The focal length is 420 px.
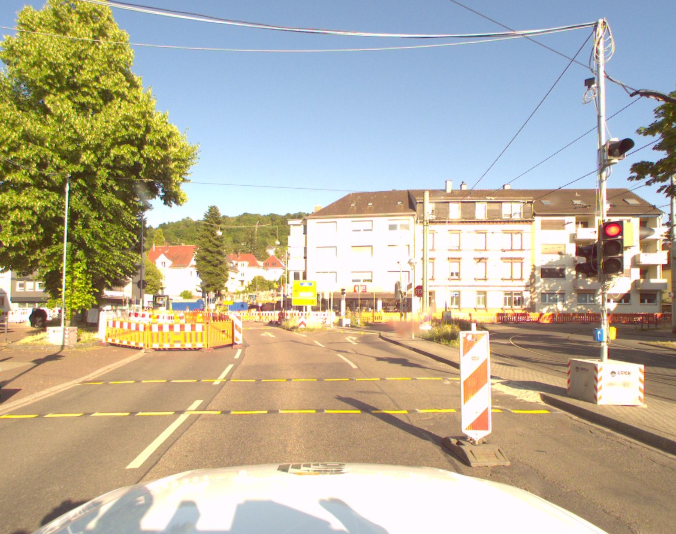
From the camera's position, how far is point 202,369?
9989 mm

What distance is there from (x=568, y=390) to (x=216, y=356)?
9962 mm

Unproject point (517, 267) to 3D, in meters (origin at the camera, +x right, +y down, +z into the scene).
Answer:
(20.11, 0.28, 49.03)

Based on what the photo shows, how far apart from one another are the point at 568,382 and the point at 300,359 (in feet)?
23.1

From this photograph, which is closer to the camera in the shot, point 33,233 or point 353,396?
point 353,396

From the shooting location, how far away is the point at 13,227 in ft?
44.5

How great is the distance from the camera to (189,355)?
13231mm

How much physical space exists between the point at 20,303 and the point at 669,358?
71.4 metres

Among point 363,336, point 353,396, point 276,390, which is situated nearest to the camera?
point 353,396

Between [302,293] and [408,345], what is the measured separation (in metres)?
14.1

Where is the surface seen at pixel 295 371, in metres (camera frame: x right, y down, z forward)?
(-1.06, 2.50, 9.77)

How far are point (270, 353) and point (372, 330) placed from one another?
50.9ft

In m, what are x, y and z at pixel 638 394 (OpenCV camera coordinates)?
(5.28, 2.26, 7.64)

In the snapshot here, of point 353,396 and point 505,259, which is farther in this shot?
point 505,259

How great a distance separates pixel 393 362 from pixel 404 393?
14.1ft

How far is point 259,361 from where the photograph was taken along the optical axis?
38.2 feet

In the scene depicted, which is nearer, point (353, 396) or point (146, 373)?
point (353, 396)

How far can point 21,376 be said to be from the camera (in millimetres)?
8692

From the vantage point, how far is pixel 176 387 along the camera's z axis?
306 inches

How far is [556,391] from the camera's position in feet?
23.7

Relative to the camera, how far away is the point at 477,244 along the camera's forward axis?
161ft

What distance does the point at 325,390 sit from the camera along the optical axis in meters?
7.50

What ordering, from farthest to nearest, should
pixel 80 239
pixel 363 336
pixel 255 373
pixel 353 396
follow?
pixel 363 336 → pixel 80 239 → pixel 255 373 → pixel 353 396
